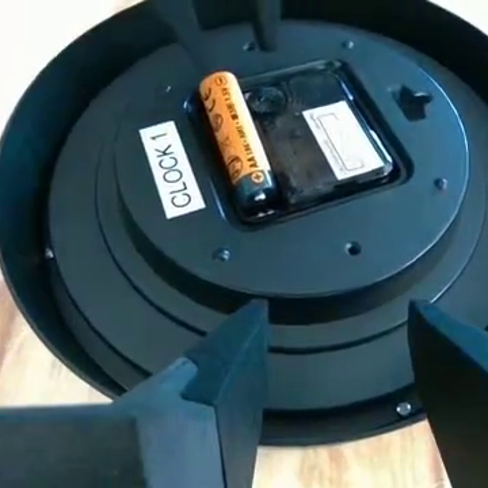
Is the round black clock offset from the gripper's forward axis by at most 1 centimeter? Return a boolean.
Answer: False
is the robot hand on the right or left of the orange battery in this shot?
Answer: Right.
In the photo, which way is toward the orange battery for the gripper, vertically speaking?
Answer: Up.
